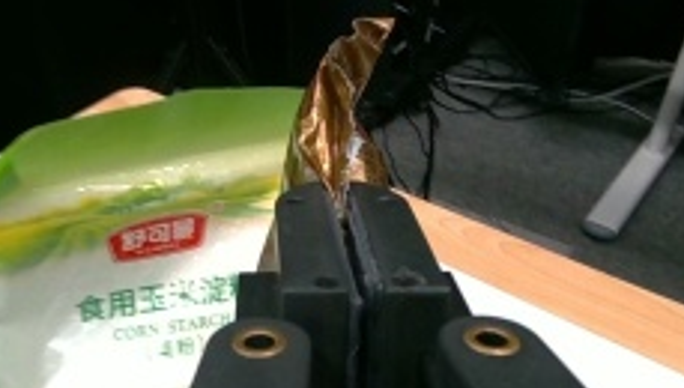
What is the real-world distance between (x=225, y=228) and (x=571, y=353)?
22.6 centimetres

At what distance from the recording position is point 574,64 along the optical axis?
68.23 inches

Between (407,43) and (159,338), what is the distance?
1.657m

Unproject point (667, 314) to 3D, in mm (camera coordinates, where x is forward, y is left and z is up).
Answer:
(433, -205, -77)

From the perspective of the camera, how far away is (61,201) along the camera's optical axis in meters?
0.216

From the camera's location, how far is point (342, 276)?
0.081 m

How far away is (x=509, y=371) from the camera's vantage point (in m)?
0.066

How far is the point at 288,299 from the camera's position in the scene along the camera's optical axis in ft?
0.253

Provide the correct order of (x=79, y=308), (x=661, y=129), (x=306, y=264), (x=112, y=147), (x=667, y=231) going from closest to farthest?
(x=306, y=264) < (x=112, y=147) < (x=79, y=308) < (x=667, y=231) < (x=661, y=129)

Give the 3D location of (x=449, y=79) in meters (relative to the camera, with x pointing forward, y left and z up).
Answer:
(1.987, -0.316, 0.346)

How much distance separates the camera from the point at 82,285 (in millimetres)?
242

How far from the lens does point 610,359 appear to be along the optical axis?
1.244ft

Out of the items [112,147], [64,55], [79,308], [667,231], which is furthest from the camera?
[667,231]

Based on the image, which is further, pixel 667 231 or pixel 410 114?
pixel 410 114

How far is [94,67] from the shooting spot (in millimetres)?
1428

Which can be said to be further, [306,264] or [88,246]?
[88,246]

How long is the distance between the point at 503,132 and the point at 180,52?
0.861 metres

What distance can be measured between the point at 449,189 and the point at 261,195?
52.47 inches

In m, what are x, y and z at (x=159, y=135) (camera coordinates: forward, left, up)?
(0.229, 0.066, 0.021)

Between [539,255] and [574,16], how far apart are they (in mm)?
1274

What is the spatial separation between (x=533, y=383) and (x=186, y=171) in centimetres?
19.8

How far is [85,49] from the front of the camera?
138.8 centimetres

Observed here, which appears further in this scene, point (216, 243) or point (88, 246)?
point (216, 243)
